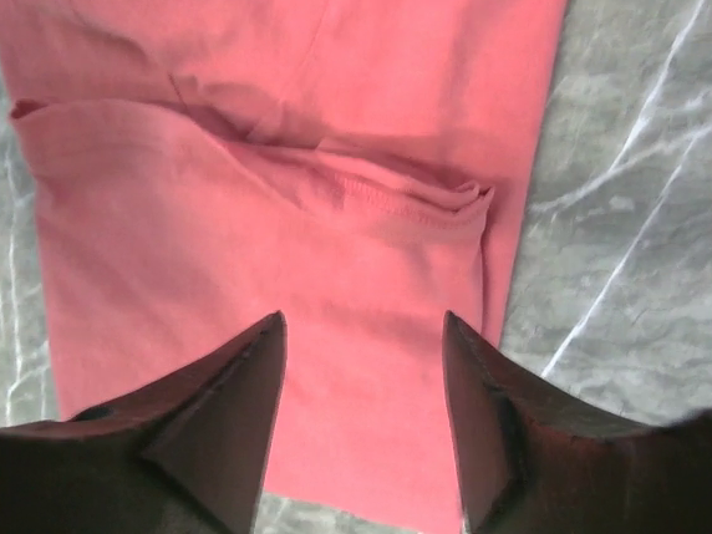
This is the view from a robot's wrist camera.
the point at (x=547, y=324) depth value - 8.1 in
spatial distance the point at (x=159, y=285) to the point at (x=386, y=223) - 5.1 in
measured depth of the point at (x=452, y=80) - 7.0 in
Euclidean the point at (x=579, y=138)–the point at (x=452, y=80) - 2.0 in
